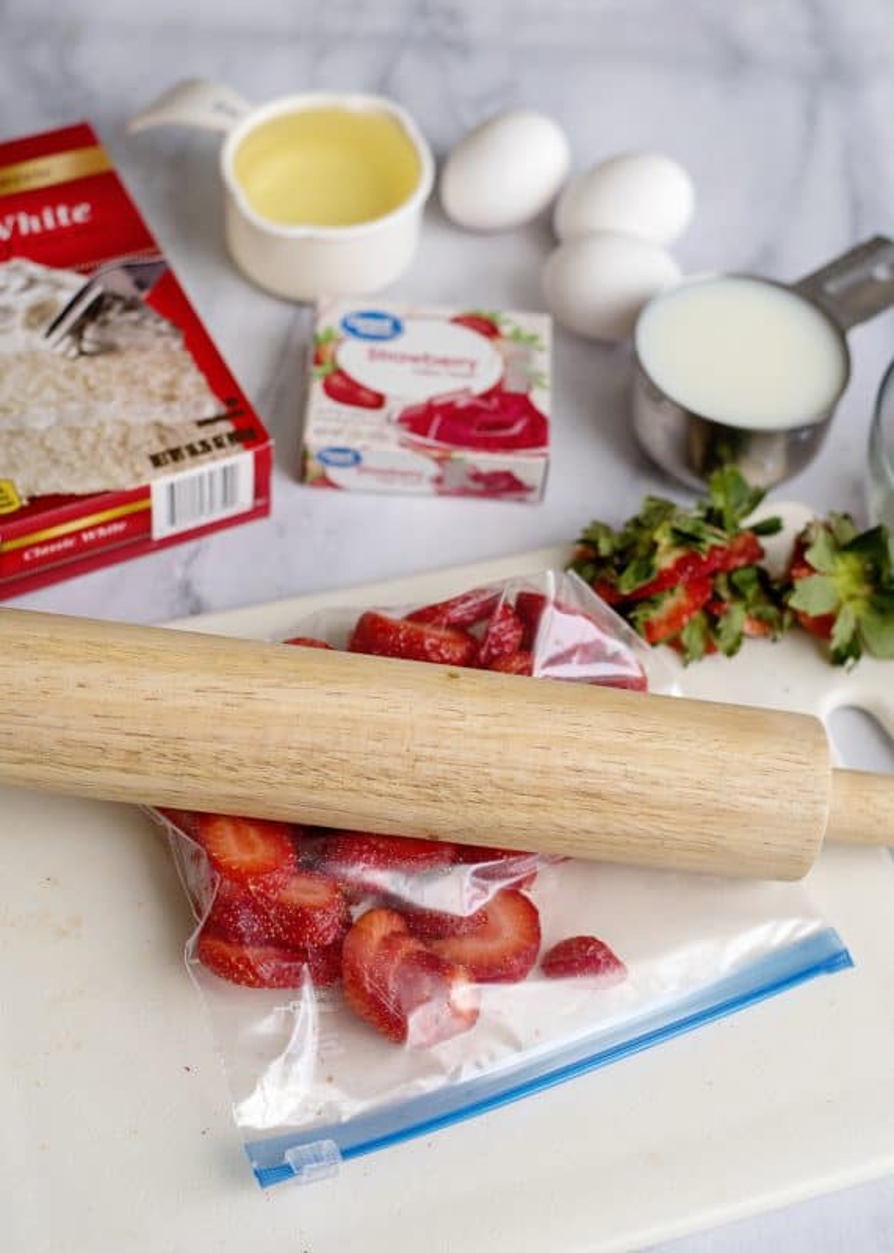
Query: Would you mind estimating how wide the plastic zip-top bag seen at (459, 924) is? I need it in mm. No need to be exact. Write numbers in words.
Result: one hundred seventy-six millimetres
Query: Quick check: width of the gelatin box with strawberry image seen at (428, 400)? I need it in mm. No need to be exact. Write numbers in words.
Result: eighty-three millimetres
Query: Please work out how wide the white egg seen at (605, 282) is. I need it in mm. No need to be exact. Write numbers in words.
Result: forty millimetres
